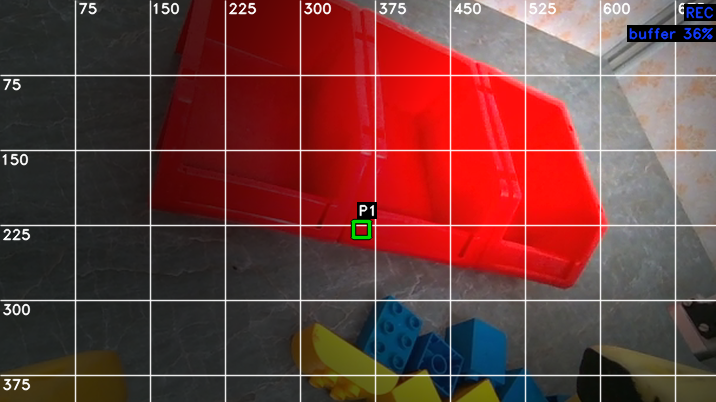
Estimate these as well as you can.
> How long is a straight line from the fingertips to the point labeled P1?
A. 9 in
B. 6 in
A. 9 in
